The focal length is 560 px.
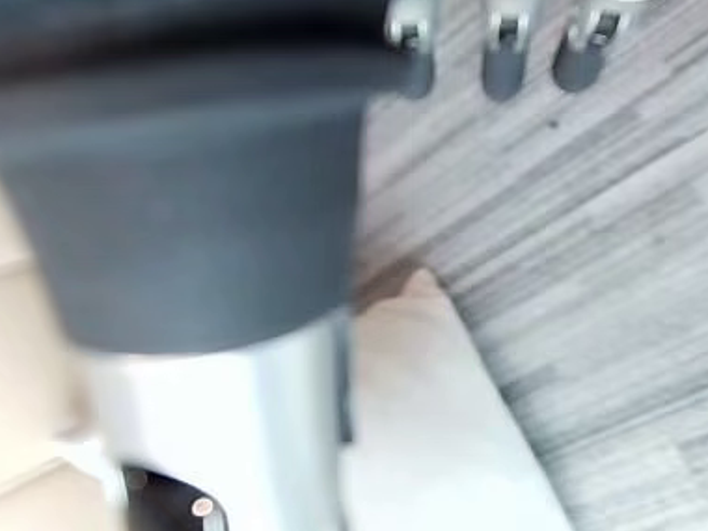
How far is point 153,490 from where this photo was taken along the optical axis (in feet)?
0.221

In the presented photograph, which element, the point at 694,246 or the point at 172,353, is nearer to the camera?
the point at 172,353

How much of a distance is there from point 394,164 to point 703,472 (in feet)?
1.592

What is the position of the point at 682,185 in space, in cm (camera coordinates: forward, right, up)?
(54.2, 33.7, 8.2)

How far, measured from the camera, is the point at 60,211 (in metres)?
0.049

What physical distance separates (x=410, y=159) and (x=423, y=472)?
373mm

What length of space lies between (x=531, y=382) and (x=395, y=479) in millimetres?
215

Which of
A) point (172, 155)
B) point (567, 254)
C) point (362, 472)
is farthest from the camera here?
point (567, 254)

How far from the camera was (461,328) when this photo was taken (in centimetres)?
65.8

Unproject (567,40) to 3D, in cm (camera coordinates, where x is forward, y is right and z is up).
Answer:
(13.6, 5.5, 5.8)

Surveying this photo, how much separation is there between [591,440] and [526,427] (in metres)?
0.073

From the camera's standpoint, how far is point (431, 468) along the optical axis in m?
0.536

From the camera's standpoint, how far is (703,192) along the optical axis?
533 millimetres

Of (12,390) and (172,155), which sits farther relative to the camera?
(12,390)

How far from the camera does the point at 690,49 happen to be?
52.7 cm

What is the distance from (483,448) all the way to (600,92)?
1.311 feet

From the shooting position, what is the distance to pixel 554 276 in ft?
2.032

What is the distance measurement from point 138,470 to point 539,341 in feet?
1.985

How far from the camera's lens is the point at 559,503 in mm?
610

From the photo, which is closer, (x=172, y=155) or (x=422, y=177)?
(x=172, y=155)

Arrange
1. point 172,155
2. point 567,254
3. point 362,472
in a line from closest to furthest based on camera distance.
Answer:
point 172,155, point 362,472, point 567,254

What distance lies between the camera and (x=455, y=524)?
1.719 feet

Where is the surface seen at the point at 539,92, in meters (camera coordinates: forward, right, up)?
(0.615, 0.212, 0.199)
